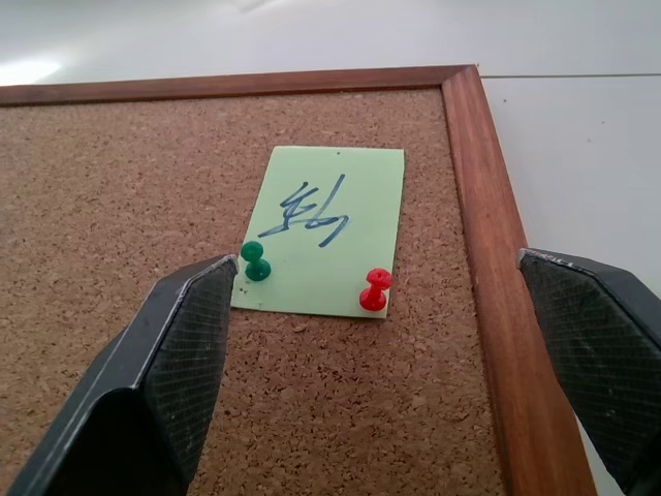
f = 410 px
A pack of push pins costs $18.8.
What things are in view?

A wood-framed cork board, a pale green note with handwriting, a green push pin, a red push pin, and two black gripper fingers.

Identify whichever of the cork board located at (123, 186) and the green note located at (321, 233) lies farther from the camera. Answer in a sentence.

My answer is the cork board.

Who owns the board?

I can't tell from the photo who owns it.

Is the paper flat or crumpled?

Flat

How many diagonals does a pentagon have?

A pentagon has five diagonals.

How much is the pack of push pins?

$18.8

